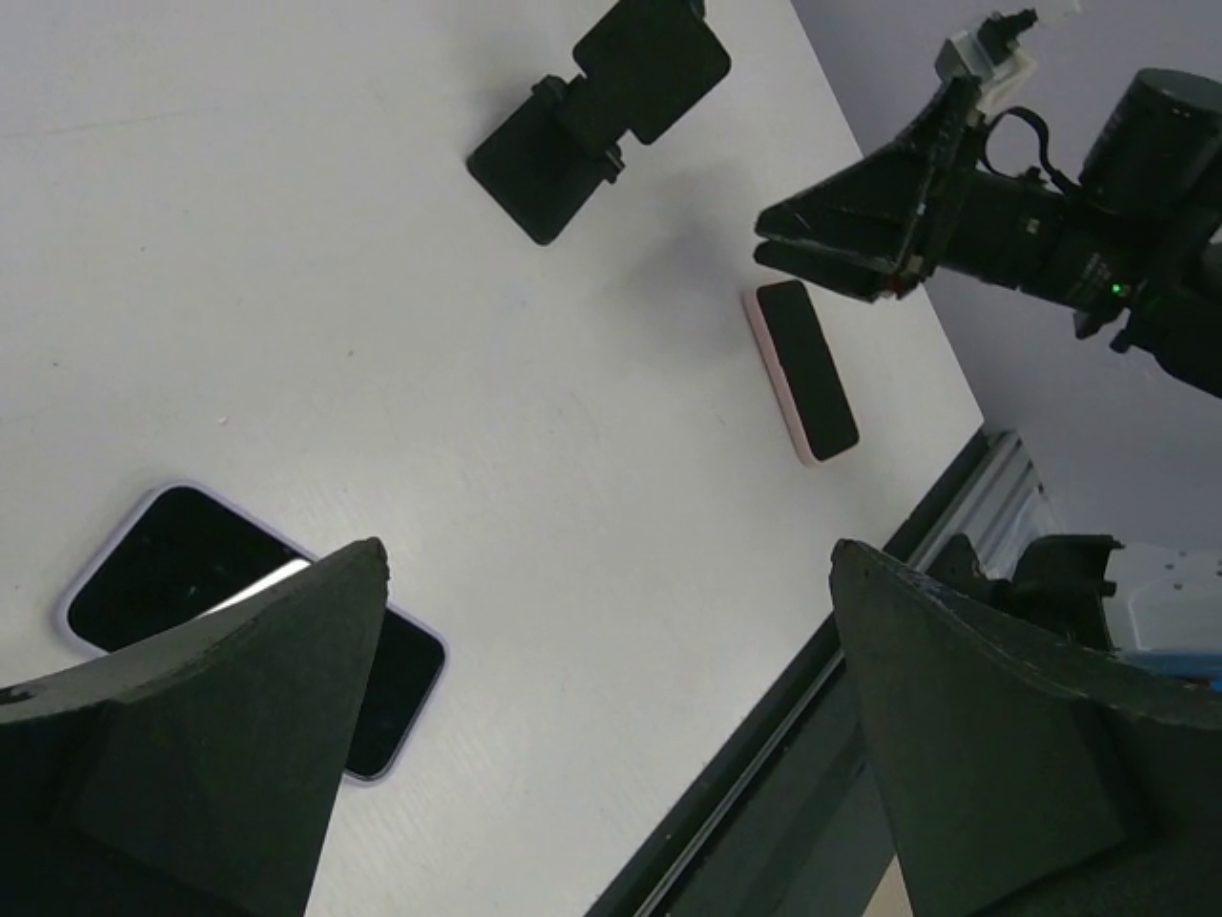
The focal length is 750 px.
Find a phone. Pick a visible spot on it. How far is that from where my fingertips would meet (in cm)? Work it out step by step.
Where the fingertips would meet: at (607, 556), depth ~ 14.9 cm
Phone: at (821, 421), depth ~ 59.6 cm
Ahead = object depth - fingertip depth = 59.6 - 14.9 = 44.7 cm
Right of the fingertips ~ 16.6 cm
Down from the fingertips ~ -5.6 cm
Straight-line distance = sqrt(ahead**2 + right**2 + down**2) = sqrt(44.7**2 + 16.6**2 + (-5.6)**2) = 48.0 cm
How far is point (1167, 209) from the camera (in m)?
0.369
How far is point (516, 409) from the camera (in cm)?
43.3
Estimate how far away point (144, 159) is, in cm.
33.6
